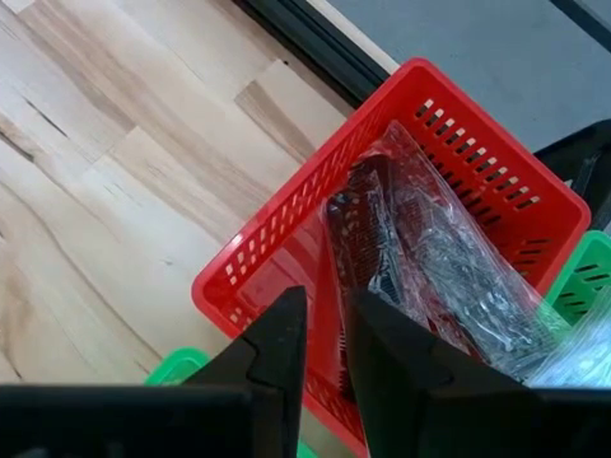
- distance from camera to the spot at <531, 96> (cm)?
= 136.2
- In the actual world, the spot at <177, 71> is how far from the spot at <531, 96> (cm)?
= 142.6
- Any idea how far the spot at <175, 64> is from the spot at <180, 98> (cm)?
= 2.2
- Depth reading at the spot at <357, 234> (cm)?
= 20.3
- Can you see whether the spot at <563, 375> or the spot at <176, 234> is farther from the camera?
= spot at <176, 234>
